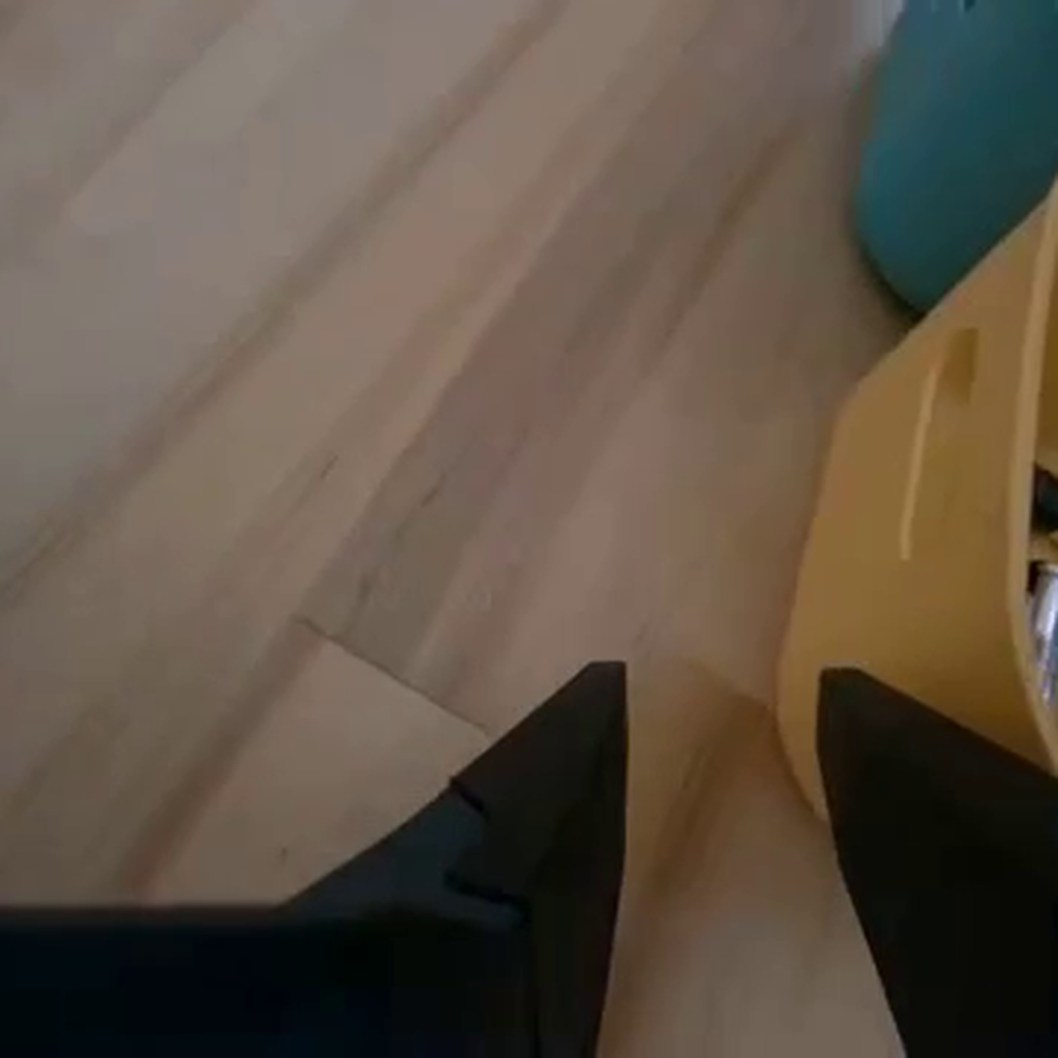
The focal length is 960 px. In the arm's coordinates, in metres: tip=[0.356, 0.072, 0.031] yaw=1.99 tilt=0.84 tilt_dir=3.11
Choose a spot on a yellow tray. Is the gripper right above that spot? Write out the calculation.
Yellow tray: pixel (936, 515)
Spot straight below the gripper: (606, 749)
Error right in the picture: about 0.020 m
Error up in the picture: about 0.021 m
Picture right, in the arm's axes = (cos(yaw), sin(yaw)) = (cos(1.99), sin(1.99)) = (-0.407, 0.913)
Picture up, in the arm's axes = (-sin(yaw), cos(yaw)) = (-0.913, -0.407)
Move = error right * picture right + error up * picture up = 0.020 * (-0.407, 0.913) + 0.021 * (-0.913, -0.407) = (-0.027, 0.010) m
New position = tip + move = (0.356, 0.072) + (-0.027, 0.010) = (0.329, 0.082) m
Distance to move = sqrt((-0.027)^2 + 0.010^2) = 0.029 m
Lined up (within 0.02 m)? 0.029 >= 0.02, so no
